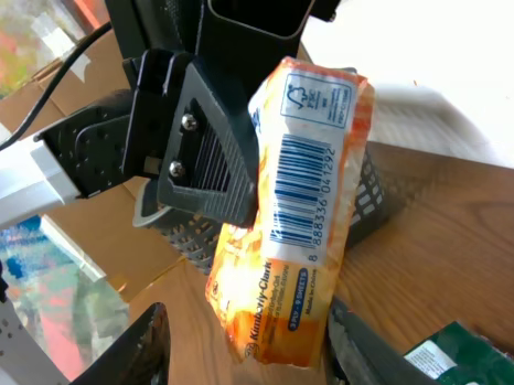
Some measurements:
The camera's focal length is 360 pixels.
- Which way to the green package from the tool tip, left or right? Reply in plain English.
- I'm going with right.
- What's the approach distance from the fingertips to the green package? Reply in plain English.
- Around 18.0 centimetres forward.
- Please state the horizontal and vertical adjustment that aligns the gripper's axis with the small orange-and-white Kleenex tissue pack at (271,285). Reply in plain English.
- Go 1.0 centimetres right and 1.3 centimetres up.
